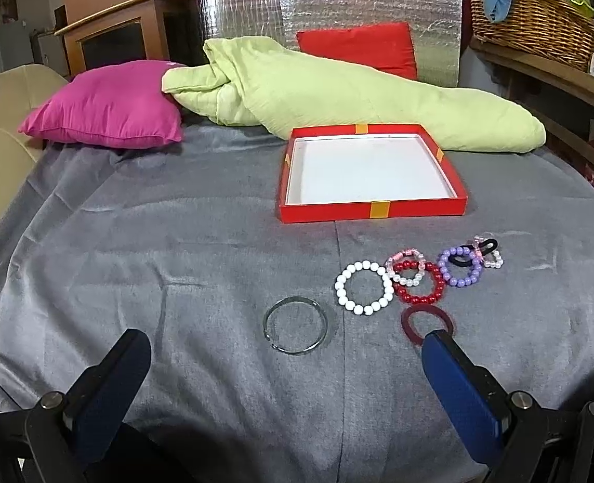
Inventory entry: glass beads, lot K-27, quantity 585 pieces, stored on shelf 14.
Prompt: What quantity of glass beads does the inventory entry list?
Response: 585 pieces

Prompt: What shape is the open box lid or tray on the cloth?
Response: Rectangular

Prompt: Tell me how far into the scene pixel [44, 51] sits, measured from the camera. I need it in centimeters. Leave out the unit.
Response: 232.3

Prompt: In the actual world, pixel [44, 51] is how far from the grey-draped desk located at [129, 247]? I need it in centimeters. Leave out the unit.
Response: 396.5

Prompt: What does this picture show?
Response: Two gripper fingers reach over a grey cloth-covered surface holding several bracelets and a shallow open box, with a pillow and bedding behind.

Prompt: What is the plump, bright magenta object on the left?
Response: It is a pillow.

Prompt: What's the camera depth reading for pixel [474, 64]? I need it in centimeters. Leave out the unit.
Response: 100.5

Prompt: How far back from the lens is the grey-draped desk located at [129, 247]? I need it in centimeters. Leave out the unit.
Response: 40.9

